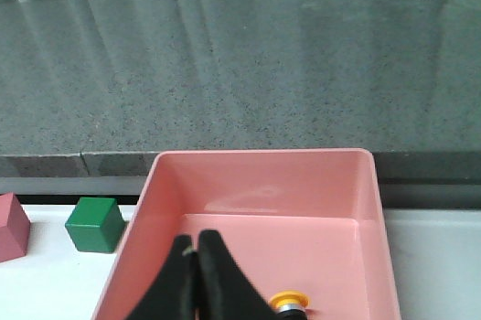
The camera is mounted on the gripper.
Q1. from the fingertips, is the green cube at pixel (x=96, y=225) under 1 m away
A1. yes

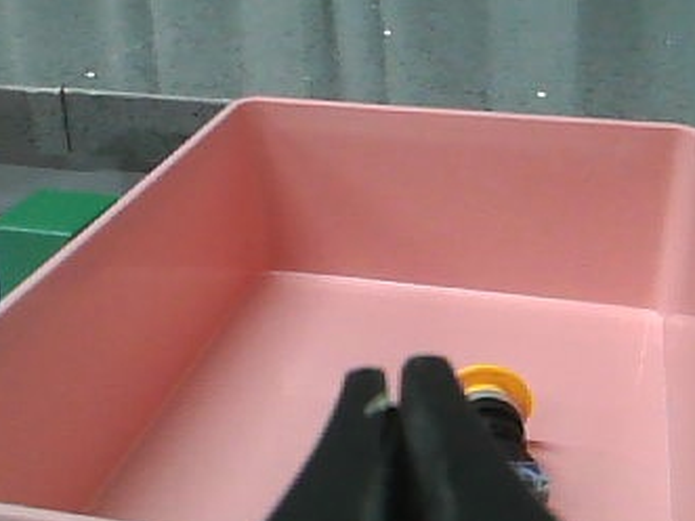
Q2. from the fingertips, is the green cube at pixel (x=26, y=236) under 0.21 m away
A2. no

